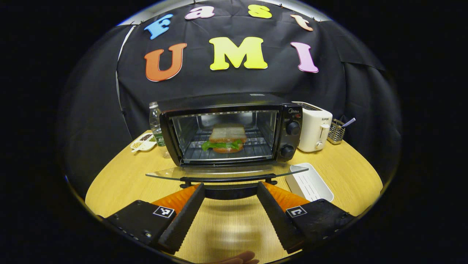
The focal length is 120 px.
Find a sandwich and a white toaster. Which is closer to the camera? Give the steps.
Sandwich: pixel (228, 138), depth ≈ 30.0 cm
White toaster: pixel (317, 116), depth ≈ 27.0 cm
Compare the depths: 27.0 < 30.0
Answer: white toaster
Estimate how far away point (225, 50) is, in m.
0.497
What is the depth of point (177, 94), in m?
0.587
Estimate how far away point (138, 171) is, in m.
0.276
